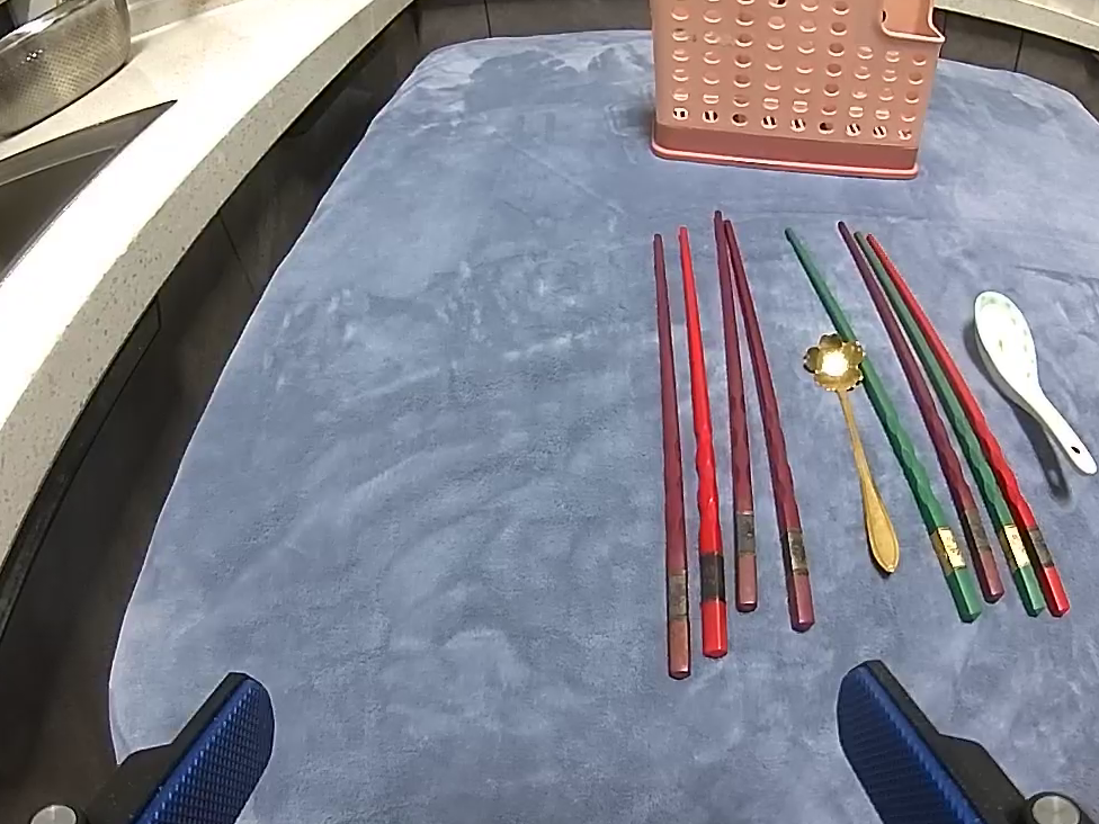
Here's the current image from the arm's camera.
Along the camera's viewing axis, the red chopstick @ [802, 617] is 24 centimetres out.
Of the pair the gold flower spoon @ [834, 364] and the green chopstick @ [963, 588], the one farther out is the gold flower spoon.
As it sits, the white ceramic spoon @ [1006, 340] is 2 centimetres tall.
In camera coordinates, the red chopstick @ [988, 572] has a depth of 23 centimetres.
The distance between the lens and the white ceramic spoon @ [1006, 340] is 29 centimetres.
